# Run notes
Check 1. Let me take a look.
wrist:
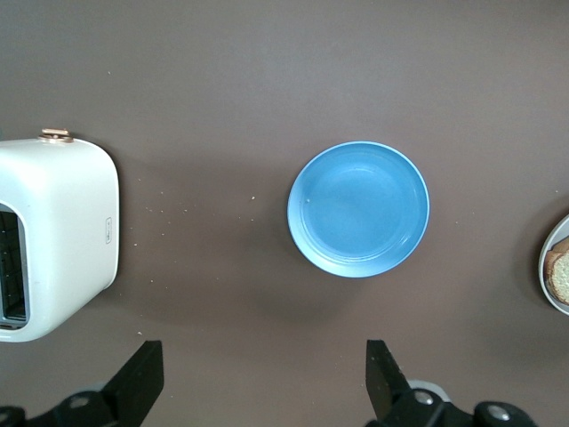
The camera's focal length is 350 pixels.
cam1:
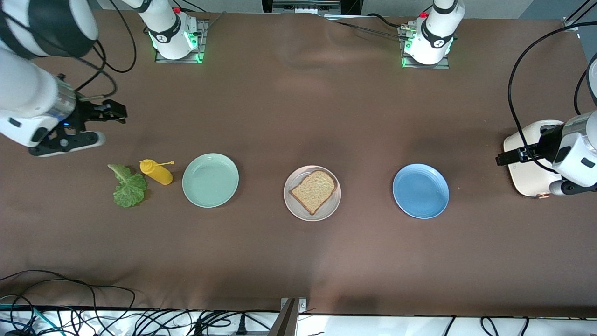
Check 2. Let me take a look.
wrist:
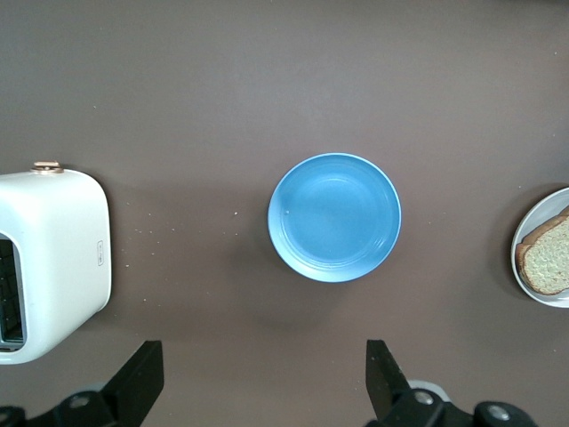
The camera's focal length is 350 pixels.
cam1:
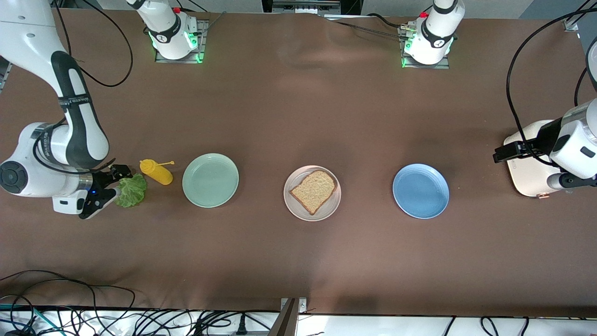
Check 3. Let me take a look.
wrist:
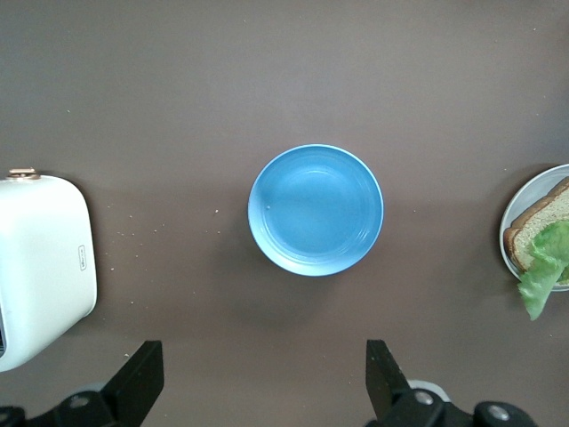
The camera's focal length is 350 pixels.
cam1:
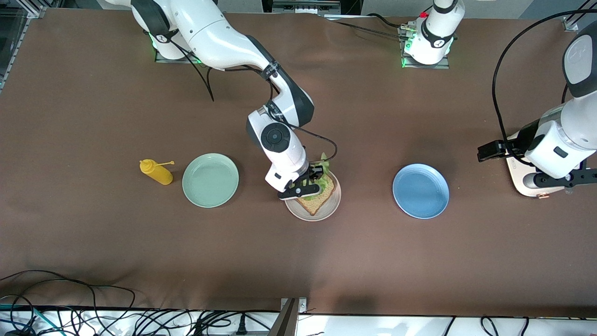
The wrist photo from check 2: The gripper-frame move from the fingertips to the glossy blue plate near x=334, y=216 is 3.3 inches to the right, 1.2 inches up and 14.7 inches forward.
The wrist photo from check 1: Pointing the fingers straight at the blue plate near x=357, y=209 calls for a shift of 4.4 inches to the right and 1.7 inches up.
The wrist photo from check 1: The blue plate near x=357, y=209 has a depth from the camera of 19.8 inches.
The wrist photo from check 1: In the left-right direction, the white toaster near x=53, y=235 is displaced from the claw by 9.5 inches to the left.
